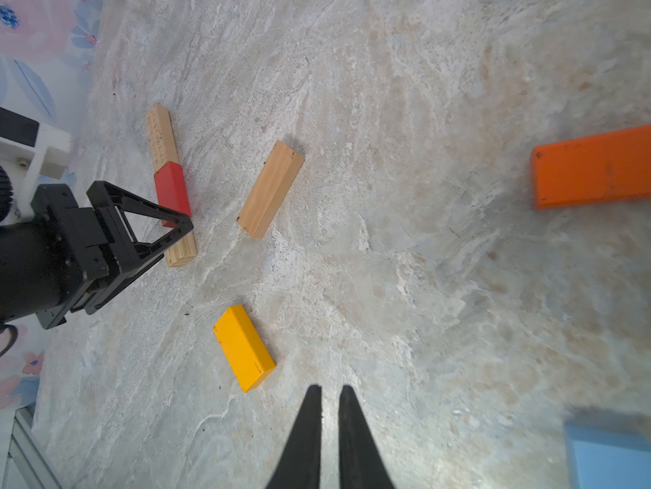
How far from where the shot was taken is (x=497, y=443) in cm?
15.1

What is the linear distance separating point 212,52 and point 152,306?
27.1cm

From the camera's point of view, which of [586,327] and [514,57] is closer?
[586,327]

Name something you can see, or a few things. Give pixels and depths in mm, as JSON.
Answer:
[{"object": "yellow block", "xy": [245, 347], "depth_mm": 226}, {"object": "orange block", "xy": [627, 161], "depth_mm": 123}, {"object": "light blue block", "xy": [615, 457], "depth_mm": 117}]

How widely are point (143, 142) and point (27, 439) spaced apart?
48.7 centimetres

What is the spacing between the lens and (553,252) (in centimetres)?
14.6

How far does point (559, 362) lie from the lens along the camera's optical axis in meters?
0.141

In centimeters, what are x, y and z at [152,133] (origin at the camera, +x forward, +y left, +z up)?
(31.9, 19.8, 11.9)

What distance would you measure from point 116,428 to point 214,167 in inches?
12.20

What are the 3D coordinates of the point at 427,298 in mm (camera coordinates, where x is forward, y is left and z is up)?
(175, -66, -32)

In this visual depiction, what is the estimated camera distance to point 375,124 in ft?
0.664

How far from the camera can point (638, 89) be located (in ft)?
0.442

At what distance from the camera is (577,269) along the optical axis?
5.52 inches

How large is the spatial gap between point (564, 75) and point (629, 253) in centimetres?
9.6

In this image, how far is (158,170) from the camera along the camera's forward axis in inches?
12.01

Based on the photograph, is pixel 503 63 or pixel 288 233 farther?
pixel 288 233

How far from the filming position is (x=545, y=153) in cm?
13.8

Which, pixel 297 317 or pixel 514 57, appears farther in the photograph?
pixel 297 317
